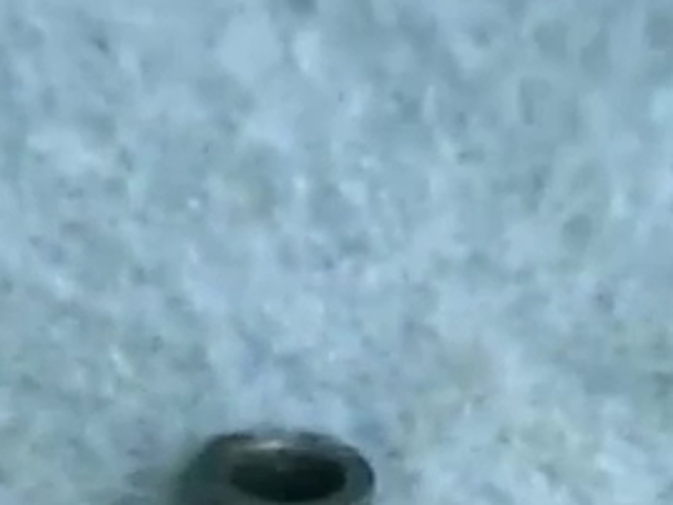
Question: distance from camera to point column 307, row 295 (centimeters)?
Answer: approximately 10.6 cm

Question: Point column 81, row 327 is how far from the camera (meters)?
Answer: approximately 0.109 m

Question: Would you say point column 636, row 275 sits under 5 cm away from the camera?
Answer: no

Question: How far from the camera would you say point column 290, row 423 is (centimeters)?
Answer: approximately 11.2 cm

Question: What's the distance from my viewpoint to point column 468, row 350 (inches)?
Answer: approximately 4.2 in

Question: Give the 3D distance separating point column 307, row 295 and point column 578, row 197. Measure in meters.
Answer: approximately 0.026 m

